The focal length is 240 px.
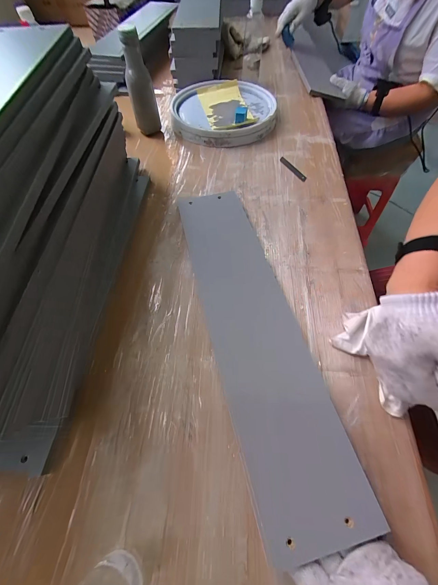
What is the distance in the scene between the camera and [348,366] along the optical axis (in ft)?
1.134

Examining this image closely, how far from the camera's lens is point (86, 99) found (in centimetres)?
43.5

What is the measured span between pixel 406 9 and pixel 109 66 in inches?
36.17

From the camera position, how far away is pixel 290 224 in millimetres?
491

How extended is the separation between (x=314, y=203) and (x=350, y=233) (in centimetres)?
10.6

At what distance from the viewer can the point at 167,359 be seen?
35.5cm

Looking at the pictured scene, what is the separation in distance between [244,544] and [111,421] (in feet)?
0.692

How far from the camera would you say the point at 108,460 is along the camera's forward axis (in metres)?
0.302

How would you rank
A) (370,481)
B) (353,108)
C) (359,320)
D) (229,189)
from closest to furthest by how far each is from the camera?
(370,481)
(359,320)
(229,189)
(353,108)

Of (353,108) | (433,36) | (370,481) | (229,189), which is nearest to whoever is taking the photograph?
(370,481)

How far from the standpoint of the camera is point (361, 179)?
1.203 metres

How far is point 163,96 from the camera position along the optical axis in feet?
2.776

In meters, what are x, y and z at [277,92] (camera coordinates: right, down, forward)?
(0.230, -0.785, 0.929)

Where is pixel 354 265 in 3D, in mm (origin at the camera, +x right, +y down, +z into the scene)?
(249, -50, 434)

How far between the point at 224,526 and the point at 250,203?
535 millimetres

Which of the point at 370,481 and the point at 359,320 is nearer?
the point at 370,481

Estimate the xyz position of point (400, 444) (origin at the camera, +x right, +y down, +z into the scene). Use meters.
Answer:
(0.230, 0.192, 0.300)

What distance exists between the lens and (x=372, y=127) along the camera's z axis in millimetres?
900

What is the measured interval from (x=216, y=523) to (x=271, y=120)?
2.811ft

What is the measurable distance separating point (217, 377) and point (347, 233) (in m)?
0.373

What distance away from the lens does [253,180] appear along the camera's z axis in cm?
56.4

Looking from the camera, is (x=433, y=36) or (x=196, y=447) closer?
(x=196, y=447)

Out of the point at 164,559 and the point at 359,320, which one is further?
the point at 359,320
